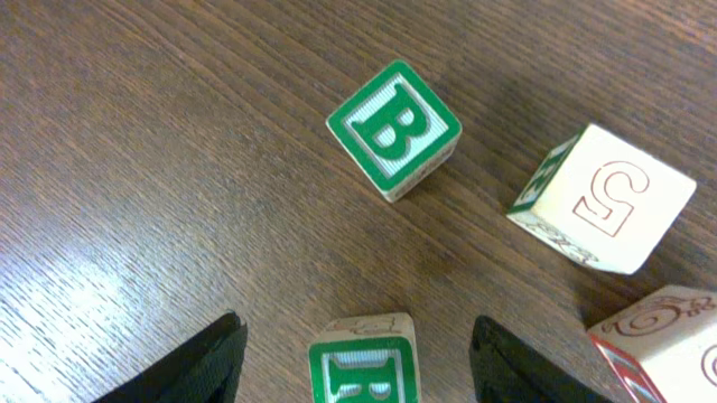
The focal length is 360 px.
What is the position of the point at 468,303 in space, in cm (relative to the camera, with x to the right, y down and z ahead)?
(4.0, 3.7, 12.9)

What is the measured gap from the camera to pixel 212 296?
0.144m

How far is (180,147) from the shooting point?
153 mm

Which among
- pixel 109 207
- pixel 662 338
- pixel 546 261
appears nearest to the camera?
pixel 662 338

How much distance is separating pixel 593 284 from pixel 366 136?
0.093m

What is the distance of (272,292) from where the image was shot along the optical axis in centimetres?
14.0

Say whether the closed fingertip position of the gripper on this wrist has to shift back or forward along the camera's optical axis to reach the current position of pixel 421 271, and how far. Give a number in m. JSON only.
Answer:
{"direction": "forward", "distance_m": 0.037}

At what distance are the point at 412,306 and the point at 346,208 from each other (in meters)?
0.043

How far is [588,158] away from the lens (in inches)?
3.89

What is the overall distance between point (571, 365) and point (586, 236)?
5.3 centimetres

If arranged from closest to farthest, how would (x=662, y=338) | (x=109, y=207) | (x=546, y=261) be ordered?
(x=662, y=338) < (x=546, y=261) < (x=109, y=207)

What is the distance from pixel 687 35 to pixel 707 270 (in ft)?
0.266

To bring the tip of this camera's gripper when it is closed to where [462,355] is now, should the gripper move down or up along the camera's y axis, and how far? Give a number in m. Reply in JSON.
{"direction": "down", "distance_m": 0.020}

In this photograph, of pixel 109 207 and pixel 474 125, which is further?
pixel 109 207

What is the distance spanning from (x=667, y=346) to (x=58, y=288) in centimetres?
21.6

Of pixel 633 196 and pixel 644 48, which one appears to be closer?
pixel 633 196

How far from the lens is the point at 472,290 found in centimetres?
12.9

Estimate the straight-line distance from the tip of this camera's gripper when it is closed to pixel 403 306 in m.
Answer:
0.041

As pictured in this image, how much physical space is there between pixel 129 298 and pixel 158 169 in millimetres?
55

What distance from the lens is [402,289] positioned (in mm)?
133

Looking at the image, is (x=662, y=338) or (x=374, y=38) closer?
(x=662, y=338)

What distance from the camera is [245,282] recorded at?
14.2cm

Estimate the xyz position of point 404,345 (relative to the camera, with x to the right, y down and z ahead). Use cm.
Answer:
(1.4, 4.0, 10.0)

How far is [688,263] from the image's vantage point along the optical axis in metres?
0.119

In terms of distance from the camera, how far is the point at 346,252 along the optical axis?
0.450 ft

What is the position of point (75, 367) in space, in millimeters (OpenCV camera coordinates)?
(-116, 70, 150)

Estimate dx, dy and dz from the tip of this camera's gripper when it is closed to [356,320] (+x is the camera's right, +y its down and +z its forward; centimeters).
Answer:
(0.1, 0.7, 3.3)
